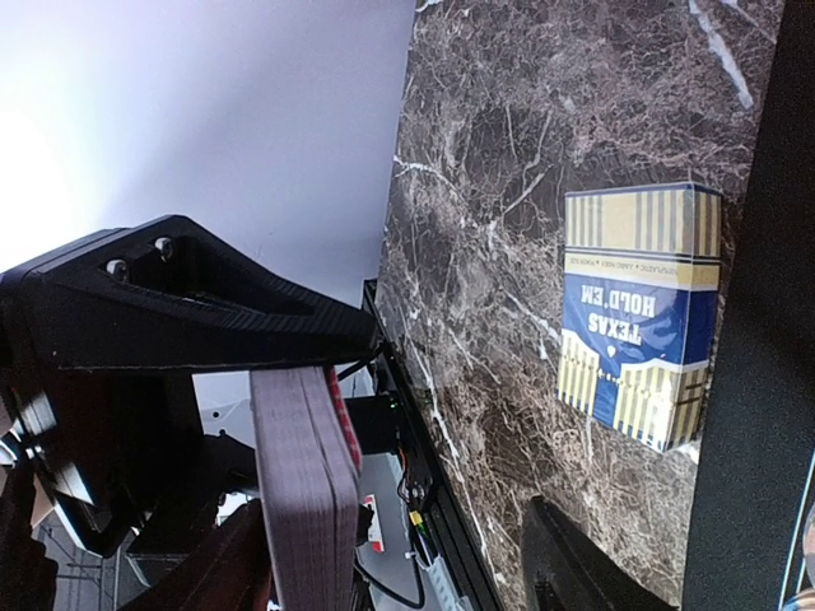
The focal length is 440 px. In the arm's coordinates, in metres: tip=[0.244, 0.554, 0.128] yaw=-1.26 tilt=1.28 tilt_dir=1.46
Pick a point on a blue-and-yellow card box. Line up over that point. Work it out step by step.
Blue-and-yellow card box: pixel (637, 320)
Going straight down, the gripper lands at: (671, 450)
Offset right in the image ≈ -0.017 m
Offset up in the image ≈ 0.044 m
Image right, in the arm's axes = (cos(yaw), sin(yaw)) = (cos(-1.26), sin(-1.26)) = (0.306, -0.952)
Image up, in the arm's axes = (-sin(yaw), cos(yaw)) = (0.952, 0.306)
Move = offset right * image right + offset up * image up = -0.017 * (0.306, -0.952) + 0.044 * (0.952, 0.306) = (0.037, 0.030) m
New position = tip + move = (0.244, 0.554) + (0.037, 0.030) = (0.281, 0.584) m
Distance to move = sqrt(0.037^2 + 0.030^2) = 0.048 m
Lined up already (within 0.02 m)? 0.048 >= 0.02, so no
